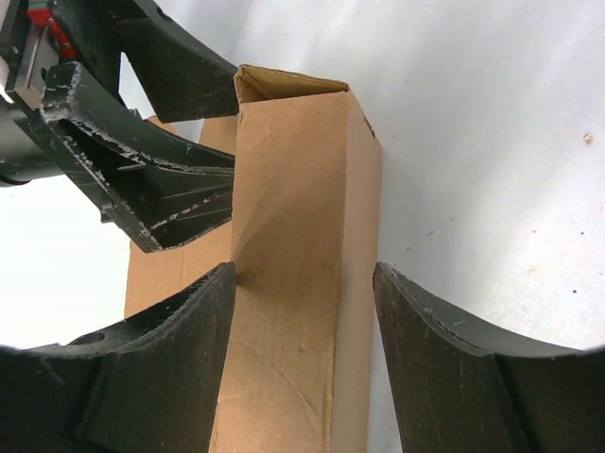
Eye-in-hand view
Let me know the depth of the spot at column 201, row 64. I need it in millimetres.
206 mm.
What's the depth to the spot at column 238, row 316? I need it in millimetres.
160 mm.
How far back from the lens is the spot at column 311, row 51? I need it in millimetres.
268 mm.
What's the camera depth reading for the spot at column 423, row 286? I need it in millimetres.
227 mm.
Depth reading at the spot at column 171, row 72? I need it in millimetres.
208 mm.
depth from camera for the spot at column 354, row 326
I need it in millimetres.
175 mm.
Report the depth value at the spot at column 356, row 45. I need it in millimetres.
256 mm.
